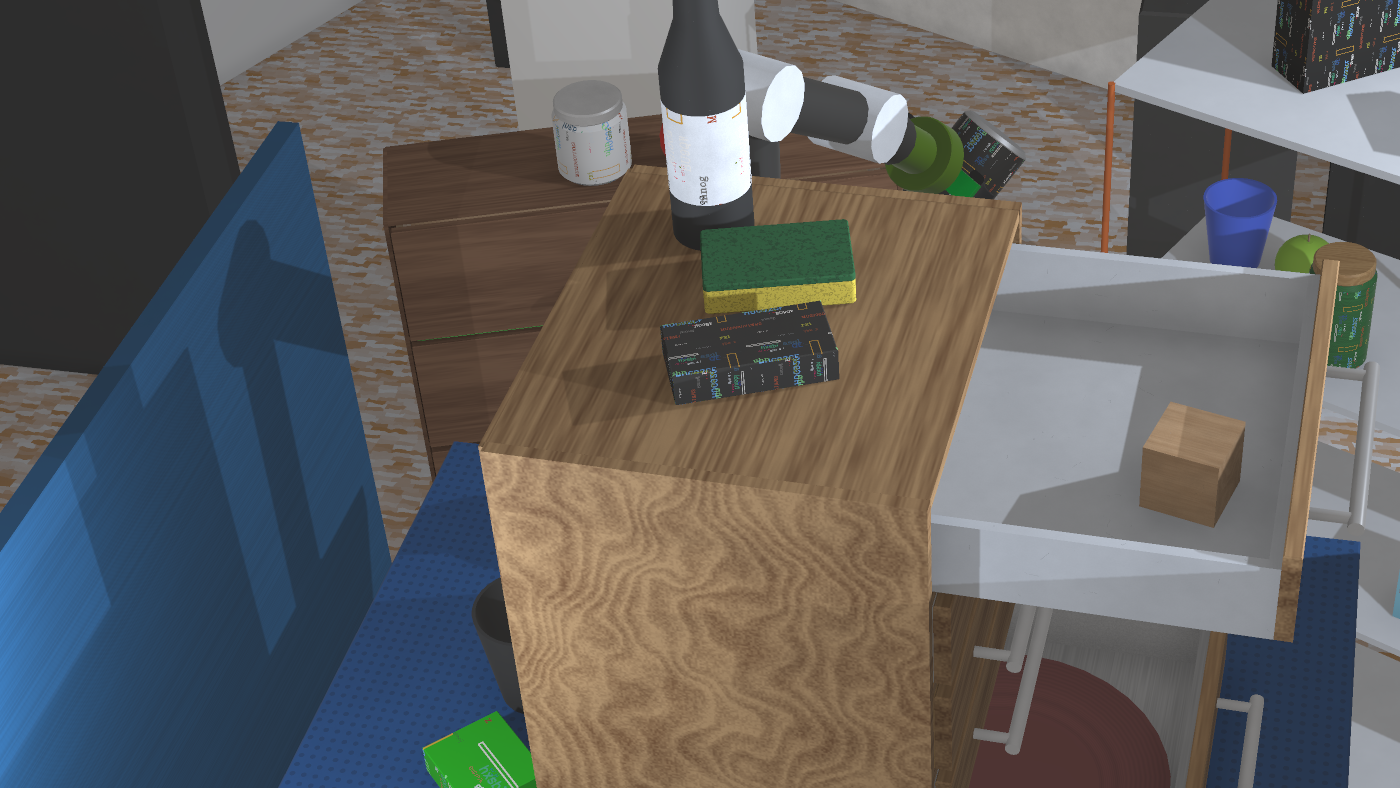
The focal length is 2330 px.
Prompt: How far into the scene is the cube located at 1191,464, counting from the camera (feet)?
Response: 5.0 ft

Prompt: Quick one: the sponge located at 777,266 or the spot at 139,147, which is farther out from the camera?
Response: The spot at 139,147

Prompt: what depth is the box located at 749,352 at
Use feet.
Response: 5.1 ft

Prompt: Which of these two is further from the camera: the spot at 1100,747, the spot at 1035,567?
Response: The spot at 1100,747

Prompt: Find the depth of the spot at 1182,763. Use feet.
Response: 5.8 ft

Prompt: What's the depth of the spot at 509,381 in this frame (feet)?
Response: 9.2 ft

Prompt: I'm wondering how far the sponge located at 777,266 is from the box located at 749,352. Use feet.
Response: 0.3 ft

